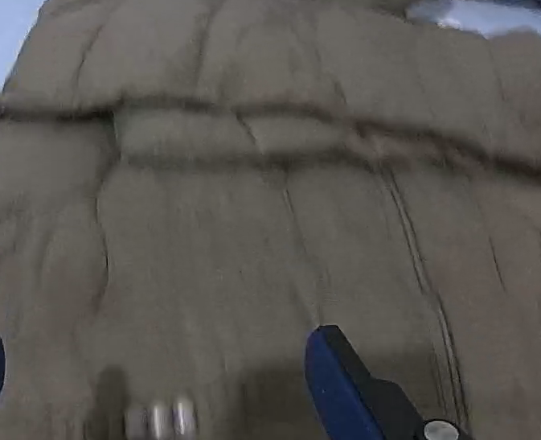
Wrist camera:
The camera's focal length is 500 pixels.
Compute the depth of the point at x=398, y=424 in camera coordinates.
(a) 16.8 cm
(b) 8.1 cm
b
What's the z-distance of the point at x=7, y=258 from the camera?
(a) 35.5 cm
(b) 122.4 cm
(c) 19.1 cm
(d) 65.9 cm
c
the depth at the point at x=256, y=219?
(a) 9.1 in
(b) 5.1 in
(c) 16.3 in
a
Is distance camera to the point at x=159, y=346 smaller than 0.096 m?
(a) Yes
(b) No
b
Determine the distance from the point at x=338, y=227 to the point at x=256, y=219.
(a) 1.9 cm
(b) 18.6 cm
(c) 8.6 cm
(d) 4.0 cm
d
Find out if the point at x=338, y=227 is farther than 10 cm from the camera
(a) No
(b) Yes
b
